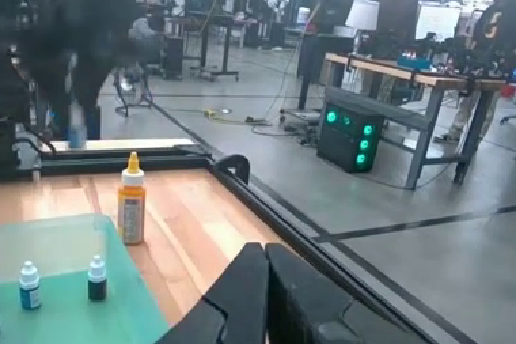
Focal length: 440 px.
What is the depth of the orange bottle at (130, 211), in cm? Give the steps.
Real size ≈ 12.2 cm
Endpoints: (128, 244), (134, 151)
Size in the image = √((134 − 128)² + (244 − 151)²) = 93 px
Distance = focal length × real size ÷ size in the image = 440 × 12.2 ÷ 93 = 57.7 cm
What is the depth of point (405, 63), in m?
3.22
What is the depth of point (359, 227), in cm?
264.1
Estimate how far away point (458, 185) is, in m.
3.46
